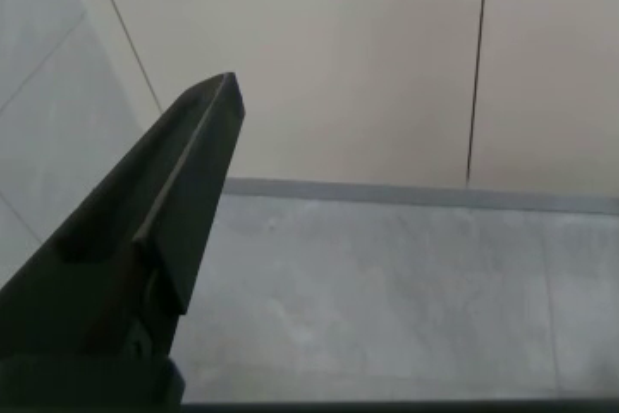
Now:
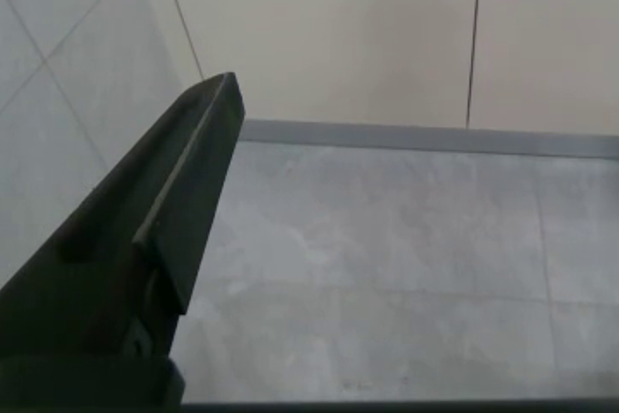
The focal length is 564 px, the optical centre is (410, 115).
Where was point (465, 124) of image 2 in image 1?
[465, 183]
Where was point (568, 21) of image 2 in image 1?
[582, 81]
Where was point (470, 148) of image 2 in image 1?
[470, 204]
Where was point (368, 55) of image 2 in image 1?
[356, 115]
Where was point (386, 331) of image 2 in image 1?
out of view
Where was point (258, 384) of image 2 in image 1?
out of view
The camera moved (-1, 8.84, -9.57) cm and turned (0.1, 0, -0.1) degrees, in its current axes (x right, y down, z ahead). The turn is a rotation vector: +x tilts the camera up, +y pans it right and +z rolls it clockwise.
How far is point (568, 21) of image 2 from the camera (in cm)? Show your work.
In image 1: (582, 81)
Lens distortion: small
With the camera's turn undone = (582, 81) rotated by (-0.1, 0, 0.1) degrees = (582, 82)
Shift in y = 82 - 21 = 61 px
Pixels from centre = 82 - 115 = -33 px
Depth = (focal length * move down - pixels from centre * move ahead) / shift = (564 * 8.84 - (-33) * (-9.57)) / 61 = (4985.76 - 315.81) / 61 = 4669.95 / 61 = 76.6 cm
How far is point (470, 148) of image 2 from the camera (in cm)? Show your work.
In image 1: (470, 204)
Lens distortion: small
With the camera's turn undone = (470, 204) rotated by (-0.1, 0, 0.1) degrees = (470, 205)
Shift in y = 205 - 148 = 57 px
Pixels from centre = 205 - 115 = 90 px
Depth = (focal length * move down - pixels from centre * move ahead) / shift = (564 * 8.84 - 90 * (-9.57)) / 57 = (4985.76 - (-861.3)) / 57 = 5847.06 / 57 = 102.6 cm
